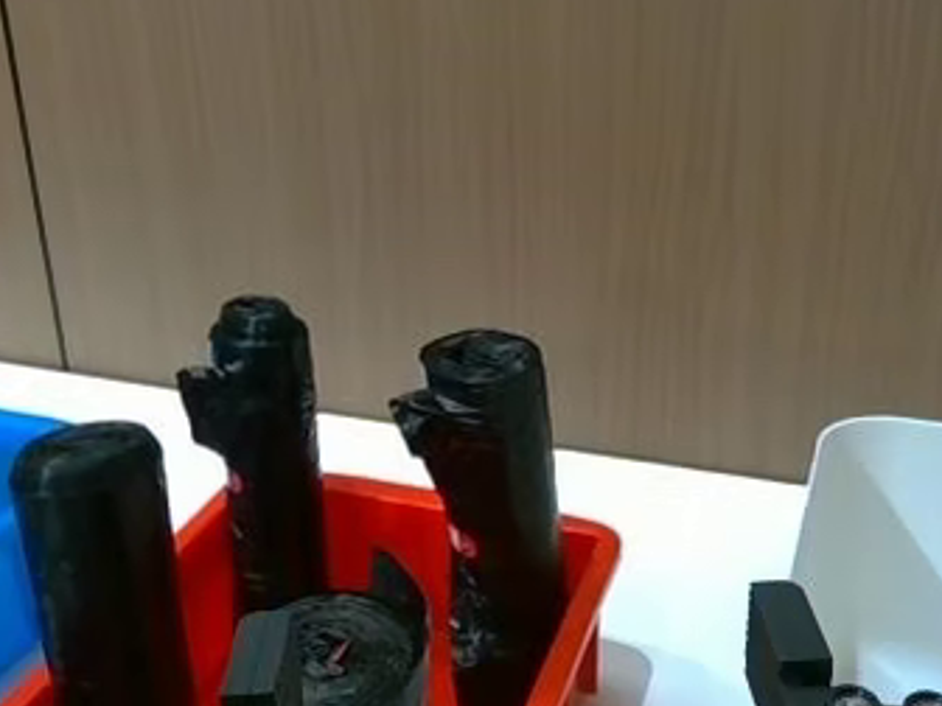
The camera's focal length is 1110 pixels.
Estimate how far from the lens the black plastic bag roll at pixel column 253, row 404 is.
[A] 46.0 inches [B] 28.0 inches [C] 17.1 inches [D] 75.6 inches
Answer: [C] 17.1 inches
